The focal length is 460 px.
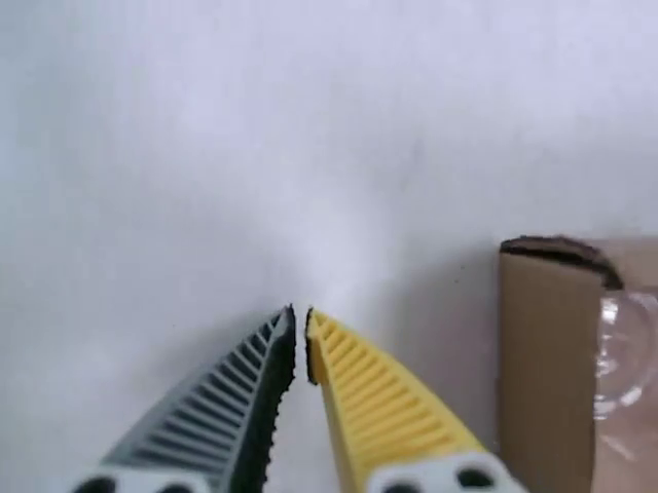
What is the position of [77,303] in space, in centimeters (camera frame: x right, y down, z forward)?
(-8.5, 1.9, 15.7)

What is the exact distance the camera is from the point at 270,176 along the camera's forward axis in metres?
0.16

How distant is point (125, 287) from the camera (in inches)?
6.22

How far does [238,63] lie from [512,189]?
0.10 meters

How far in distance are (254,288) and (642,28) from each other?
0.17 meters

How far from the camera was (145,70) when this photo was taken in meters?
0.16

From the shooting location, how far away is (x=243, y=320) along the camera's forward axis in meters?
0.16

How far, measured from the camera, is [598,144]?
0.17 meters

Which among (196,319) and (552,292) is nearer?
(552,292)

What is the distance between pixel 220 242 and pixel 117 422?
0.233 feet

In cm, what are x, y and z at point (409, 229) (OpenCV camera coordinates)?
(2.8, -0.7, 16.3)

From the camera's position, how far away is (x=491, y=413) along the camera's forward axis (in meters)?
0.17

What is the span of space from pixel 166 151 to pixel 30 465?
0.384 feet

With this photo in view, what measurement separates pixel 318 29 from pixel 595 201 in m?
0.11

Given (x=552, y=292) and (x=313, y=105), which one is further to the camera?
(x=313, y=105)

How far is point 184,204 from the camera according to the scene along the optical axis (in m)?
0.16

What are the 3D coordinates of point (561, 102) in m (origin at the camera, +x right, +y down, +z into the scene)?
(0.082, -0.051, 0.164)

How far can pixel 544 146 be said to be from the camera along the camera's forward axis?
164 millimetres

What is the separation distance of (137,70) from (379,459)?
5.57 inches

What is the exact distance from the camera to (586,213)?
16.5 centimetres
